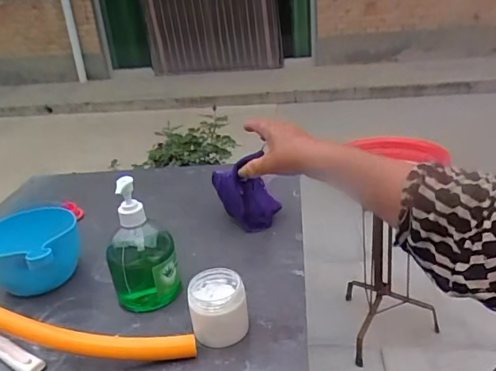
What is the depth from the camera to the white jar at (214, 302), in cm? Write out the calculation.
Edges: (218, 267), (218, 348)
Actual size across the line of sight ≈ 9.3 cm
Size in pixels = 348 − 267 = 81 px
Focal length ≈ 470 px
Distance from the camera = focal length × actual size / size in pixels = 470 × 9.3 / 81 = 54.0 cm
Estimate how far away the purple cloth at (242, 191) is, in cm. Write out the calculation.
Edges: (236, 162), (266, 228)
Actual size across the line of sight ≈ 12.3 cm
Size in pixels = √((266 − 236)² + (228 − 162)²) = 72 px
Distance from the camera = focal length × actual size / size in pixels = 470 × 12.3 / 72 = 80.3 cm
